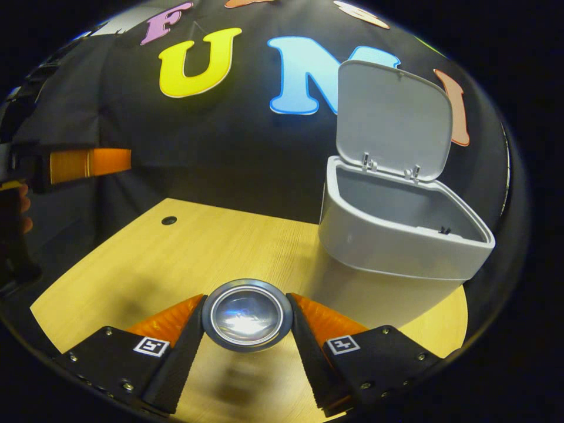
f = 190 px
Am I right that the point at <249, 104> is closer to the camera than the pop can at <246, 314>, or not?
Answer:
no
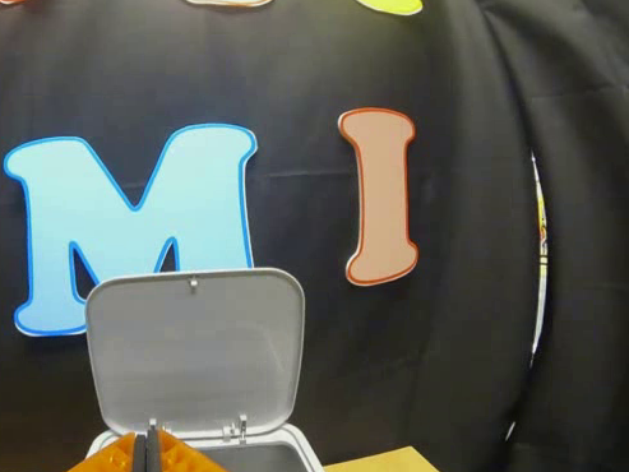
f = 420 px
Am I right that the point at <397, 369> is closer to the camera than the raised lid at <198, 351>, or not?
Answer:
no
